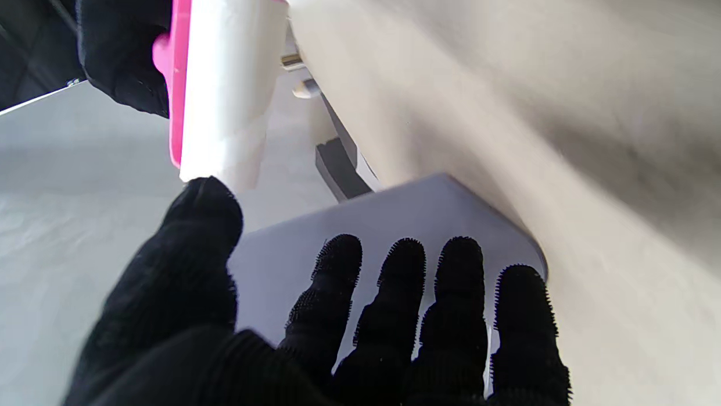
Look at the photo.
Along the camera's viewing axis, the spot at pixel column 131, row 168 is 765 millimeters out.
The spot at pixel column 76, row 150 appears at a camera distance of 811 millimeters.
Relative to the camera, the spot at pixel column 409, row 249 sits at a depth of 133 millimeters.
From the camera's viewpoint, the closer of the spot at pixel column 127, row 351 and the spot at pixel column 630, row 159 is the spot at pixel column 127, row 351.
In the real scene, the spot at pixel column 131, row 168 and the spot at pixel column 127, row 351 are separated by 893 millimeters, point to point.
